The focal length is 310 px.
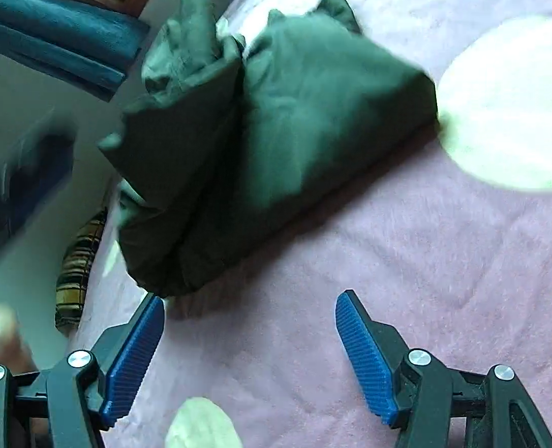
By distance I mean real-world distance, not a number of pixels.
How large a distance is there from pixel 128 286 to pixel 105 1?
2.791 ft

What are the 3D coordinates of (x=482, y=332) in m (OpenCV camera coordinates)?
(0.072, 0.037, 0.086)

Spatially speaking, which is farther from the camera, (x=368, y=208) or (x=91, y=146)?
(x=91, y=146)

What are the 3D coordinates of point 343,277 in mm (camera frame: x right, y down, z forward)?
(32, 25, 147)

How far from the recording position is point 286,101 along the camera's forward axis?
183 millimetres

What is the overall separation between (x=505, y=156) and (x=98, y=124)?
4.261 ft

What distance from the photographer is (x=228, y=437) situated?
0.518ft

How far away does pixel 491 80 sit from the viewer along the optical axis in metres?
0.110

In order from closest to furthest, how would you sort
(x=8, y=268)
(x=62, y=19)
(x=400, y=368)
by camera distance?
(x=400, y=368) < (x=62, y=19) < (x=8, y=268)

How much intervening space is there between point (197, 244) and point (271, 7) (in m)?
0.395

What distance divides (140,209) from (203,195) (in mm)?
47

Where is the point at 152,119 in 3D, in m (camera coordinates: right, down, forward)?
(-0.066, -0.056, 0.152)

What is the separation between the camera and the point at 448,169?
0.394ft

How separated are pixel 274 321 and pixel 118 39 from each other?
88.8cm

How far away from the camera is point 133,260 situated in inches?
8.57

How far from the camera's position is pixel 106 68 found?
27.40 inches

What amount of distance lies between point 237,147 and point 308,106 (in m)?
0.061

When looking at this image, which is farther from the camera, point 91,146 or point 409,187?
point 91,146

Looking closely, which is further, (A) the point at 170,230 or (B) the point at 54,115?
(B) the point at 54,115

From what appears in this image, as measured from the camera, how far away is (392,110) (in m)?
0.131

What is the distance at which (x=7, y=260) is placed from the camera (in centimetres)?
94.3

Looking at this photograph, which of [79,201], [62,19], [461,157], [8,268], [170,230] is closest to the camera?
[461,157]

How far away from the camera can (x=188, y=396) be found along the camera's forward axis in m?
0.206
